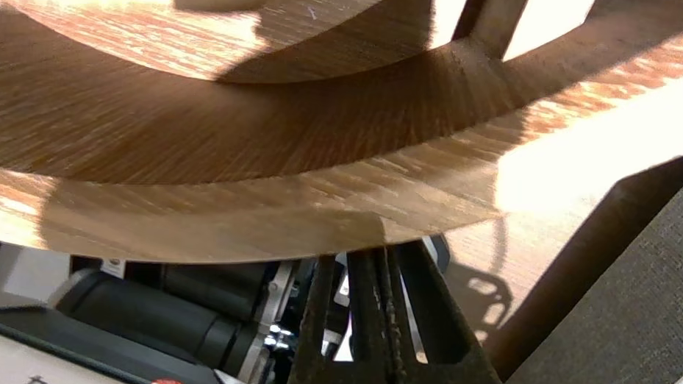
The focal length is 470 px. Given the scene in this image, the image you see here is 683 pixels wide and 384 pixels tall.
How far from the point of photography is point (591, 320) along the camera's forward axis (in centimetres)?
58.7

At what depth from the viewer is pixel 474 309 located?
31.04 inches

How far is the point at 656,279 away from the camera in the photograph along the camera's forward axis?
0.52 m

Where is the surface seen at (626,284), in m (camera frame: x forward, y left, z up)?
(0.558, -0.327, -0.107)

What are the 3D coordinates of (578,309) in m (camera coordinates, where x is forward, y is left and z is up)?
(0.625, -0.307, -0.153)

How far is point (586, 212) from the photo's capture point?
695mm

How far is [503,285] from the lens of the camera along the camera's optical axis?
0.76 m

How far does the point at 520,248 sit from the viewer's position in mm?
735

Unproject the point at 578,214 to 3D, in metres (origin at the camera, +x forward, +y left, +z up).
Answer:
(0.698, -0.338, -0.033)

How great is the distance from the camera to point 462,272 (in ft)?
2.53

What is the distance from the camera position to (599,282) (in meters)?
0.61

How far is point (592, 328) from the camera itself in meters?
0.58
